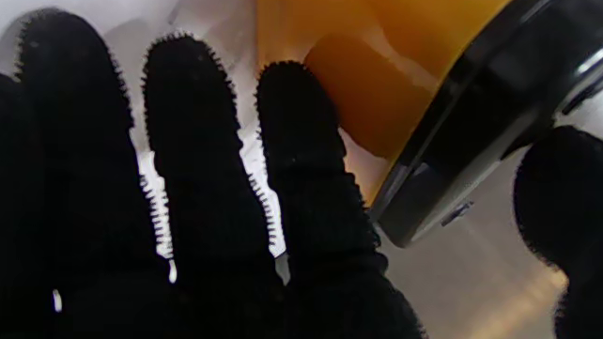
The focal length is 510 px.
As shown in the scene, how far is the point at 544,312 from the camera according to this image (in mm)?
428

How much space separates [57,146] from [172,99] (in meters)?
0.024

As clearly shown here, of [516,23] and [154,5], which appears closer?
[516,23]

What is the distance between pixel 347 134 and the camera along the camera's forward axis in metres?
0.127

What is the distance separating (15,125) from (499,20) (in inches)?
3.35

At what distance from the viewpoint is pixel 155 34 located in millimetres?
125

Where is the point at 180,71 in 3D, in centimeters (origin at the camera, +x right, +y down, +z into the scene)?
(-2.6, -2.1, 10.5)

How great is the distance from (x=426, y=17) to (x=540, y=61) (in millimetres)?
20

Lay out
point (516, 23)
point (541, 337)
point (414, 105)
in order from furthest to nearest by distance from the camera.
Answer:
1. point (541, 337)
2. point (414, 105)
3. point (516, 23)

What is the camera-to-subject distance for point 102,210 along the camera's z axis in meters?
0.086

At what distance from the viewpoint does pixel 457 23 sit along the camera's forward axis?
9.1cm

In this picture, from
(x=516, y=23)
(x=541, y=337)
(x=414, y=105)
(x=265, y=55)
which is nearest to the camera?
(x=516, y=23)

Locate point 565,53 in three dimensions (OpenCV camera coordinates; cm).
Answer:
(4.2, -1.9, 8.5)

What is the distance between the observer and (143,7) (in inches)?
4.52

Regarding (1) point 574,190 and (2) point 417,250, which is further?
(2) point 417,250

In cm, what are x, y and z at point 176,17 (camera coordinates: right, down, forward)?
(-3.2, -3.9, 12.5)

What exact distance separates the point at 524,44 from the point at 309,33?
1.97 inches

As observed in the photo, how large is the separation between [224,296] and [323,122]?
0.046 metres

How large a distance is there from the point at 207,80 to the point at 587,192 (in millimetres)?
74

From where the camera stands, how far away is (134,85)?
13.6 centimetres

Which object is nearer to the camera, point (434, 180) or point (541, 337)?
point (434, 180)

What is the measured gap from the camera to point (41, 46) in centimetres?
9.7

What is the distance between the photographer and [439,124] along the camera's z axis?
10.6 cm
